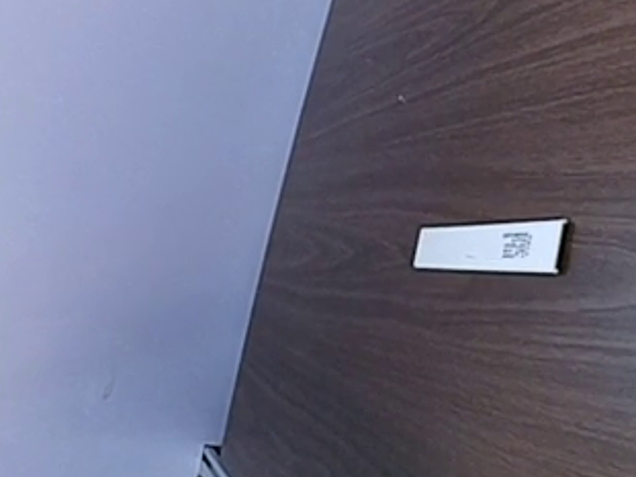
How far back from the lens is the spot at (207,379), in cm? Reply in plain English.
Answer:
Close to 86.7 centimeters.
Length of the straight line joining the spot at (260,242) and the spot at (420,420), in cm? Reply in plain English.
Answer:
Estimated: 48.6 centimeters.
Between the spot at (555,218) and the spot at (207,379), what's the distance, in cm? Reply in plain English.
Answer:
It's about 60.5 centimeters.
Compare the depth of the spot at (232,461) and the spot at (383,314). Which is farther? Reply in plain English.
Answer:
The spot at (232,461) sits farther back.
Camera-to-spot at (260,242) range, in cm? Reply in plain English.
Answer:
Close to 88.5 centimeters.
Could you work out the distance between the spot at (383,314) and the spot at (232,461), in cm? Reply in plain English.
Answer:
Close to 34.5 centimeters.
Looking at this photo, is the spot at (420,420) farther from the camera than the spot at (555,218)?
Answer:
Yes.
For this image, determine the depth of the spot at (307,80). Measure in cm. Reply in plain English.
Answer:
89.6 centimeters, roughly.
